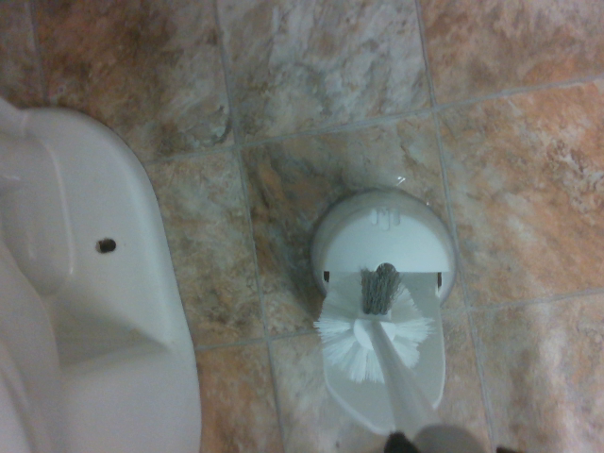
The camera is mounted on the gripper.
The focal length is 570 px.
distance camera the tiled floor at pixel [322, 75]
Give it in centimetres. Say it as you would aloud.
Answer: Fifty-five centimetres
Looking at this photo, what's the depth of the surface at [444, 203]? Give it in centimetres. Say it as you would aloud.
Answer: Fifty-four centimetres
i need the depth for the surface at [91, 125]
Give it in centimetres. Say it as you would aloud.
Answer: Fifty-seven centimetres
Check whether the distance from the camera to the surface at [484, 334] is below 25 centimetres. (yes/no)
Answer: No
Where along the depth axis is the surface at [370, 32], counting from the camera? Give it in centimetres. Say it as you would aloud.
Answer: Fifty-five centimetres
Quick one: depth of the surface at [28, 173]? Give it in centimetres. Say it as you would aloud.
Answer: Fifty-three centimetres
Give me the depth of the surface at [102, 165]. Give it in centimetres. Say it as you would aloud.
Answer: Fifty-six centimetres
